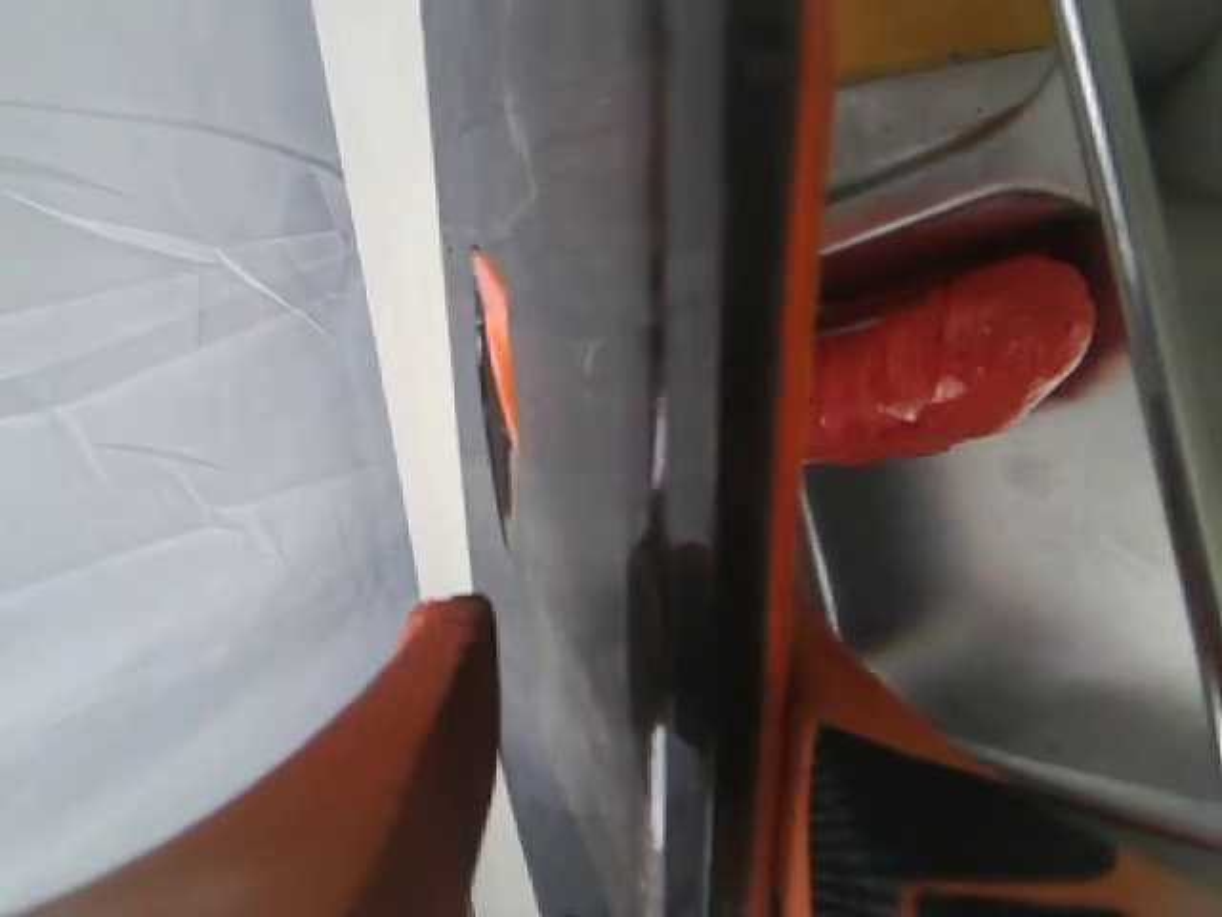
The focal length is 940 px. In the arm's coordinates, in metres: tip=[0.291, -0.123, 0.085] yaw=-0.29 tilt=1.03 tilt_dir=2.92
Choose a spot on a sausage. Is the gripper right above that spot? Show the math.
Sausage: at (951, 367)
Spot straight below the gripper: (1127, 471)
Offset right in the picture ≈ -0.019 m
Offset up in the picture ≈ 0.019 m
Picture right, in the arm's axes = (cos(yaw), sin(yaw)) = (cos(-0.29), sin(-0.29)) = (0.958, -0.286)
Picture up, in the arm's axes = (-sin(yaw), cos(yaw)) = (0.286, 0.958)
Move = offset right × picture right + offset up × picture up = -0.019 × (0.958, -0.286) + 0.019 × (0.286, 0.958) = (-0.013, 0.024) m
Target = tip + move = (0.291, -0.123) + (-0.013, 0.024) = (0.278, -0.099) m
Length of the move = √((-0.013)² + 0.024²) = 0.027 m
Lined up (within 0.02 m)? 0.027 ≥ 0.02, so no
